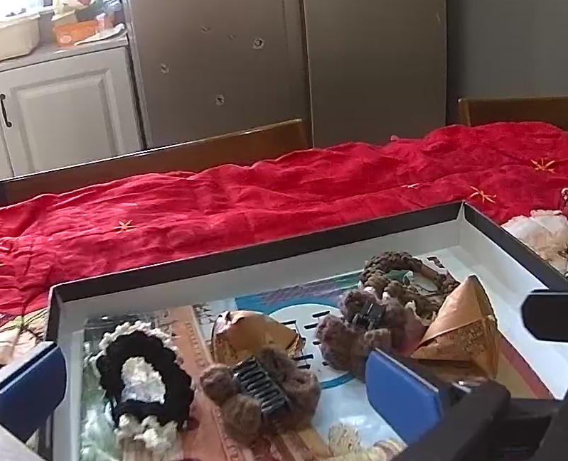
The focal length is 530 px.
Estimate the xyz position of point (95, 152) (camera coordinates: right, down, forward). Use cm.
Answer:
(-61.9, -26.0, 165.7)

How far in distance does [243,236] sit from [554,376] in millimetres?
272

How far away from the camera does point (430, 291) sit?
35.0 centimetres

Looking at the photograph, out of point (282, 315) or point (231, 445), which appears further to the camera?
point (282, 315)

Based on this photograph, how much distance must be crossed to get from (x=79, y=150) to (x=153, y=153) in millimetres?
1094

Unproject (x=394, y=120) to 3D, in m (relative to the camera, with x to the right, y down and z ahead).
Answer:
(0.333, -0.324, 1.527)

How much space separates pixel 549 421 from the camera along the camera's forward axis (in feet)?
0.28

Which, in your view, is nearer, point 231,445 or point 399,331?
point 231,445

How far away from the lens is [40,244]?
441 mm

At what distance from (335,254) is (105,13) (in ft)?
5.04

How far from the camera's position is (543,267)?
0.33 m

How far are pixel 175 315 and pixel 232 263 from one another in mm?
52

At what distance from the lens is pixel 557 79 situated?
118.5 centimetres

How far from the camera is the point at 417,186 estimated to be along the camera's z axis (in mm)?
520

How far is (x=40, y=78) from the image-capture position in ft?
4.90

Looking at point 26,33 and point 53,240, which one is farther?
point 26,33

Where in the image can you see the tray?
(298, 262)

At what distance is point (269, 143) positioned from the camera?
661 mm
